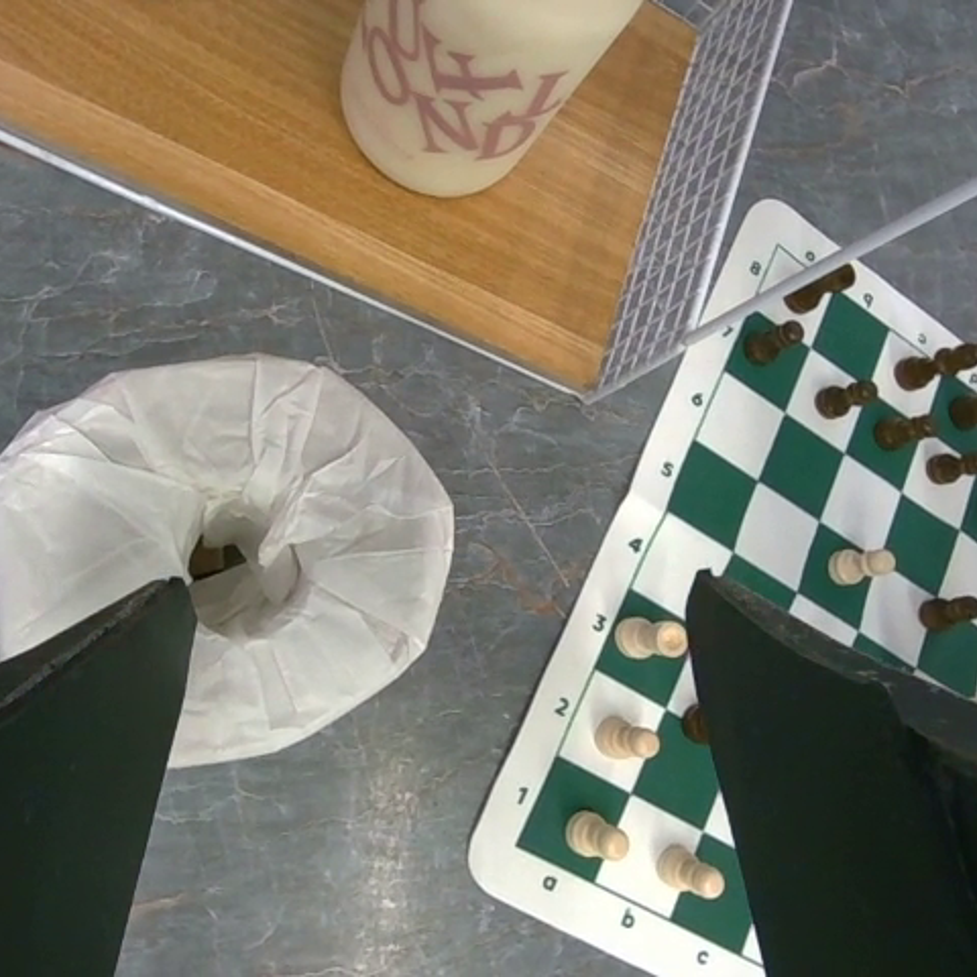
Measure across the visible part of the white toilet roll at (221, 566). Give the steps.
Real span ≈ 9.5 cm
Edges: (194, 363), (248, 758)
Apparent span = √((248 − 194)² + (758 − 363)²) = 399 px
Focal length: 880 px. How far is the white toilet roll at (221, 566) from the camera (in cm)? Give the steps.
Distance from the camera = focal length × real span ÷ apparent span = 880 × 9.5 ÷ 399 = 21.0 cm
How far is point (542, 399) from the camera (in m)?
0.36
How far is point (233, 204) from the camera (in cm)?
32.3
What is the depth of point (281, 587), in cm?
22.6
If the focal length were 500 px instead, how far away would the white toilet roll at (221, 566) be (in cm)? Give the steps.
Distance from the camera = focal length × real span ÷ apparent span = 500 × 9.5 ÷ 399 = 11.9 cm
